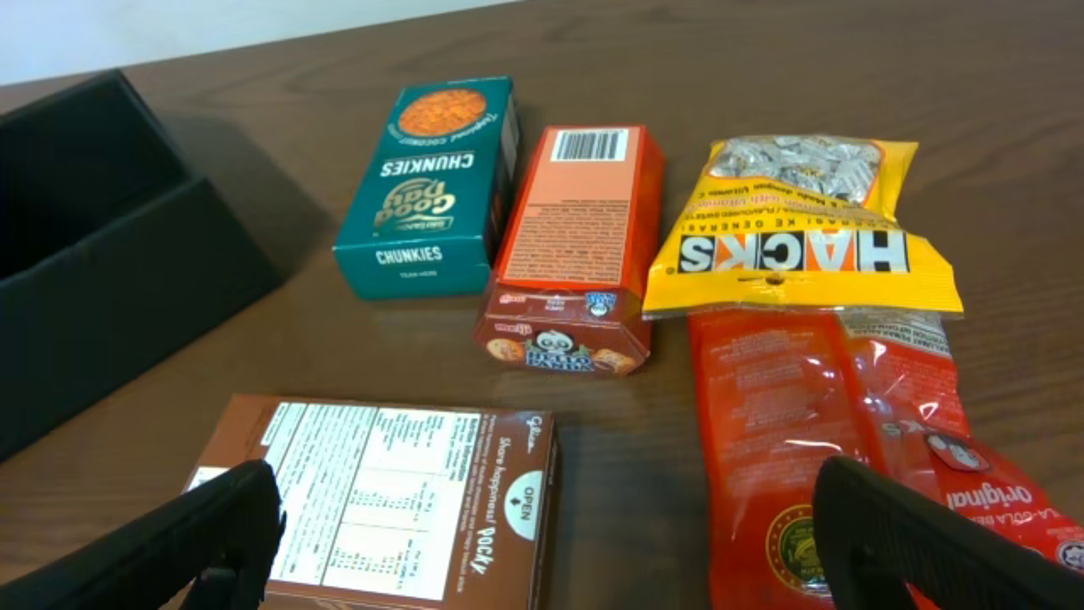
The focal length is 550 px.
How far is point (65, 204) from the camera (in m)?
0.377
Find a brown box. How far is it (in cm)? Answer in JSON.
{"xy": [563, 322], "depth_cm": 23.2}
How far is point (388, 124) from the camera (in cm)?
34.0
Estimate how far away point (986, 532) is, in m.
0.066
